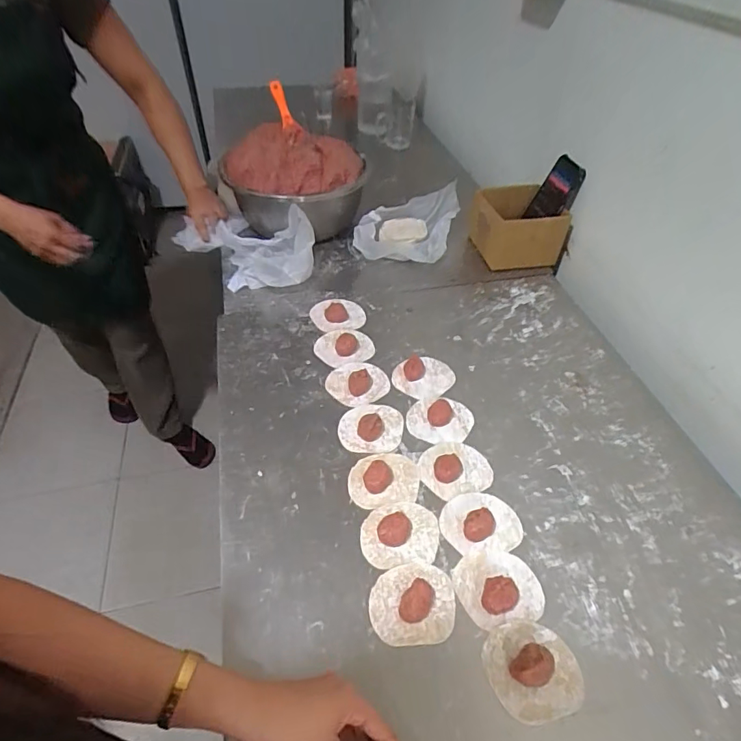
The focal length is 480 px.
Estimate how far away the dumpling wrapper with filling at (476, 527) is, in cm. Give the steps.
Endpoints: (438, 525), (522, 525)
Real span: about 9.5 cm
Span in pixels = 522 - 438 = 84 px
Depth = focal length * real span / span in pixels = 480 * 9.5 / 84 = 54.3 cm
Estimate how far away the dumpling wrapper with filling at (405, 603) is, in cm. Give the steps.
Endpoints: (368, 604), (455, 604)
Real span: about 8.8 cm
Span in pixels = 455 - 368 = 87 px
Depth = focal length * real span / span in pixels = 480 * 8.8 / 87 = 48.6 cm
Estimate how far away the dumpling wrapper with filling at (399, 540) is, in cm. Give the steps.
Endpoints: (359, 536), (440, 536)
Real span: about 9.0 cm
Span in pixels = 440 - 359 = 81 px
Depth = focal length * real span / span in pixels = 480 * 9.0 / 81 = 53.3 cm
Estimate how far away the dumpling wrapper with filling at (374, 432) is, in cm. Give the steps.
Endpoints: (337, 429), (403, 429)
Real span: about 8.8 cm
Span in pixels = 403 - 337 = 66 px
Depth = focal length * real span / span in pixels = 480 * 8.8 / 66 = 64.0 cm
